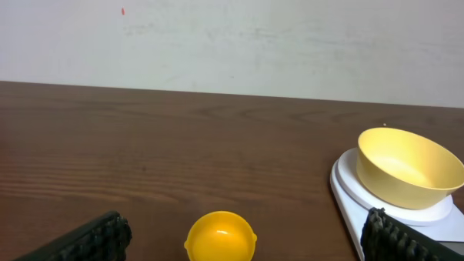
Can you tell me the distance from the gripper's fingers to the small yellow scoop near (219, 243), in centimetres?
Something like 18.5 centimetres.
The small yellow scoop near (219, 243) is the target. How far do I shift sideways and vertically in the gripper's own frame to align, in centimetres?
The alignment correction needed for the small yellow scoop near (219, 243) in the tool frame is 3.0 centimetres to the left and 14.2 centimetres down.
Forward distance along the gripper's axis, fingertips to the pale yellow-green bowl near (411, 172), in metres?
Approximately 0.213 metres.
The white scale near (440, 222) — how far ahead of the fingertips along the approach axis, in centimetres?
14.5 centimetres along the approach axis.
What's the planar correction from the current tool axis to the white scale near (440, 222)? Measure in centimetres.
In the gripper's own frame, pointing the fingers straight at the white scale near (440, 222) calls for a shift of 22.3 centimetres to the right and 14.1 centimetres down.
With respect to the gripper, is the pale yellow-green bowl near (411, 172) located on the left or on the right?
Right, no doubt.
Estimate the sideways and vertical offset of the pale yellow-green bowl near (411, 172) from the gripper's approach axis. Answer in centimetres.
Go 22.2 centimetres to the right and 11.8 centimetres down.
